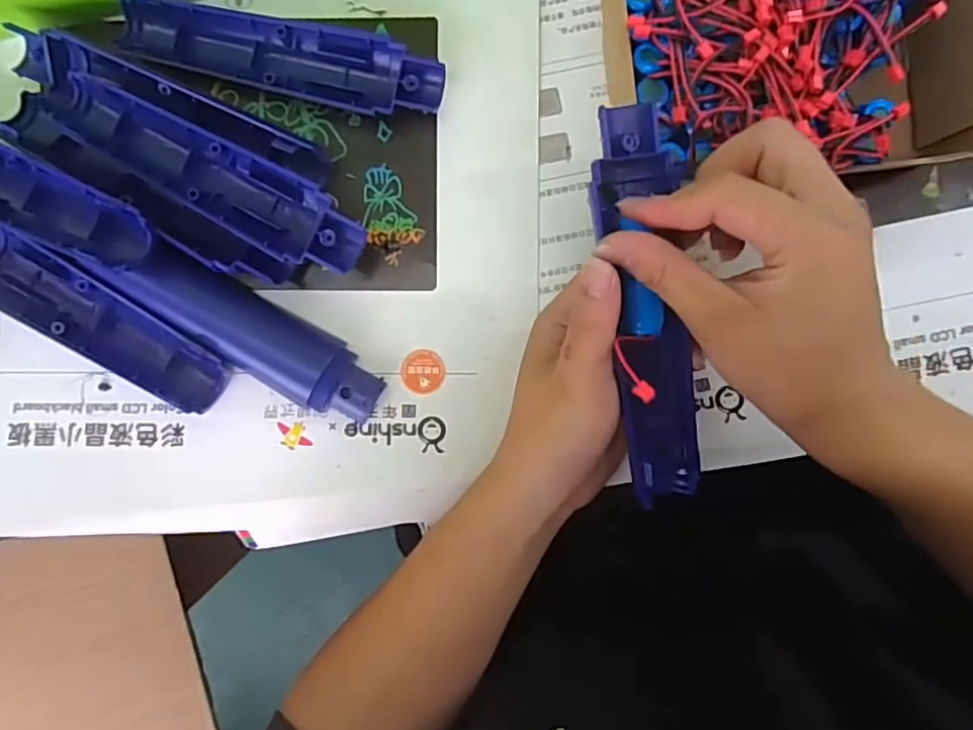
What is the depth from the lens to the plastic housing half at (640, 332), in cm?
26.2
